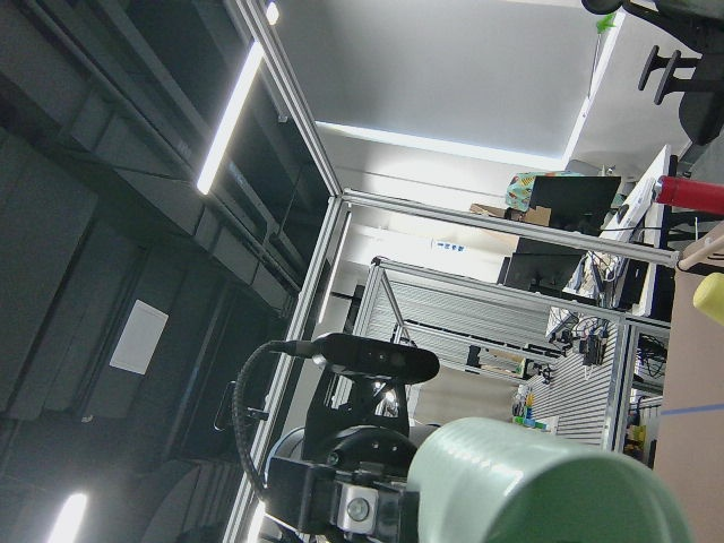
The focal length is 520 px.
[request] What's the z-distance of the spot at x=85, y=139 from the camera (feet)? No need to be exact. Say it as you would aloud.
[reply] Nine feet.
[request] How big is the depth gap between the spot at x=681, y=457 and the spot at x=268, y=510 (feet)? No need to be exact. Say it as you would aloud.
[reply] Three feet.
[request] I want to know how far the spot at x=72, y=110 is from the camera. Give it in feet. No need to be exact. Say it as you would aloud.
[reply] Eight feet.
[request] depth from camera for the spot at x=104, y=152
Give it in feet. No need to be exact. Say it as you would aloud.
[reply] Nine feet.
[request] Guess how far the spot at x=540, y=184 is from the lens. Give it in feet. No need to be exact. Say it as you would aloud.
[reply] Seven feet.
[request] How far do you reckon the spot at x=350, y=520 is from the spot at x=540, y=184 (feet)? No need to be exact. Say it as you would aloud.
[reply] Seven feet.
[request] Estimate, in the real 3D scene, the distance from the spot at x=85, y=139 to the spot at x=681, y=457. Give it in feet. No need to be exact. Say it as you would aloud.
[reply] Nine feet.
